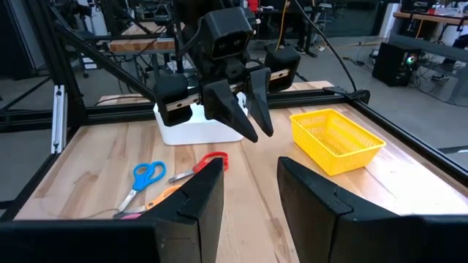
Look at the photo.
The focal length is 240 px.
How far do I shift left or right to line up with the yellow basket seen at 341,146?
A. 216 mm to the left
B. 216 mm to the right
Answer: B.
How far forward until the jaws are level with the yellow basket seen at 341,146?
A. 355 mm
B. 180 mm
Answer: A.
